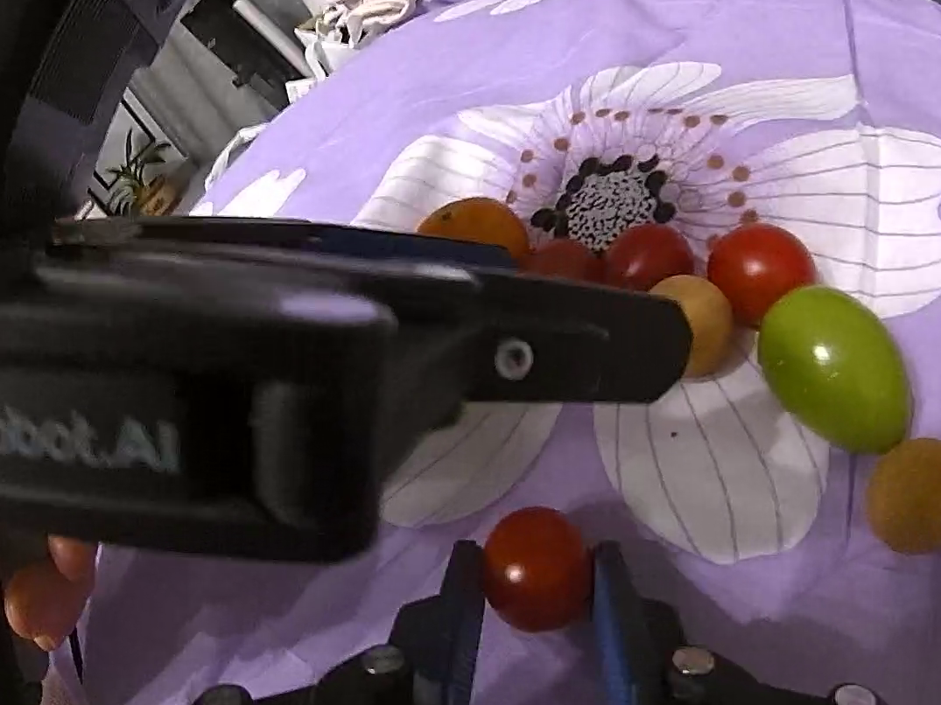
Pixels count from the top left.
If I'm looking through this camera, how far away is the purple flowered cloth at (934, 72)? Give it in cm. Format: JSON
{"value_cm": 18.3}
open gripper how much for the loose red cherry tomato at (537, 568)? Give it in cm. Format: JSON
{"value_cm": 2.3}
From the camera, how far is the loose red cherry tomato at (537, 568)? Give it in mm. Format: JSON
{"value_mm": 108}
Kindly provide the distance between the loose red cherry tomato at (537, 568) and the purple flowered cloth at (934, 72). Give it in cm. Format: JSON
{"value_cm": 31.4}
